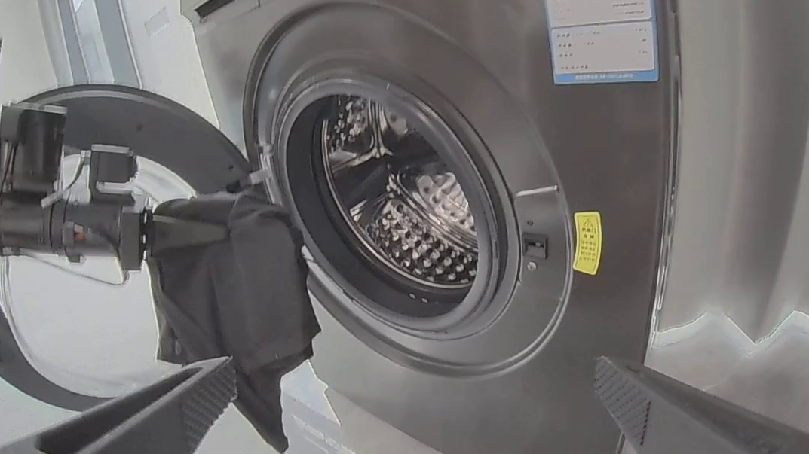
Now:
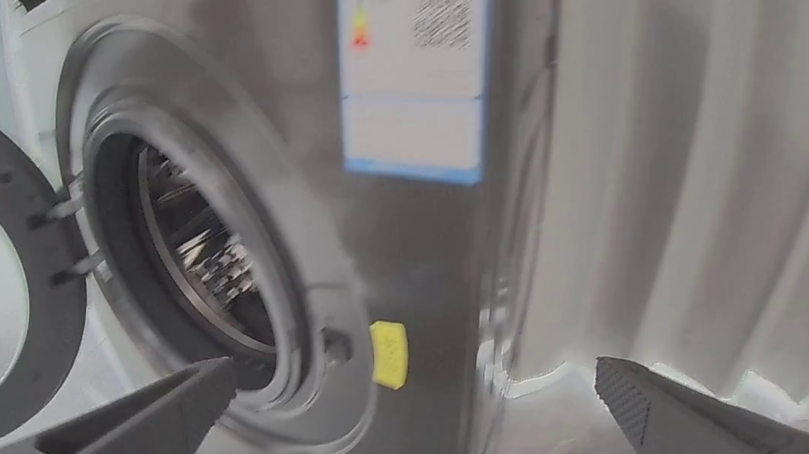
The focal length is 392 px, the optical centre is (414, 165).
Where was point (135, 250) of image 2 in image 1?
[319, 211]
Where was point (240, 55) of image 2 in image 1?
[454, 13]
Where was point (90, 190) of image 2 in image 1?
[284, 157]
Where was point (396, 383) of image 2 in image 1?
[591, 270]
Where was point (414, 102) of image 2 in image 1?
[602, 27]
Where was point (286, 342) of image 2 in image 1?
[486, 254]
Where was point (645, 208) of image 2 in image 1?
[774, 146]
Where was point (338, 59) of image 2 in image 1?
[540, 5]
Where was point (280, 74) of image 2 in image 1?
[491, 22]
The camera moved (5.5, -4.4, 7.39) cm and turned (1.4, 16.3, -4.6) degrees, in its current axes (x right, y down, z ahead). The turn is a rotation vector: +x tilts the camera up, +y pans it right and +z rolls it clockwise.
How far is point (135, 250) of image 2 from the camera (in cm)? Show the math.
Match in image 1: (319, 211)
Lens distortion: too large to triangulate
Depth by eye ≈ 42.3 cm
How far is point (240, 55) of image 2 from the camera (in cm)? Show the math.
Match in image 1: (454, 13)
Lens distortion: too large to triangulate
Depth by eye ≈ 20.2 cm
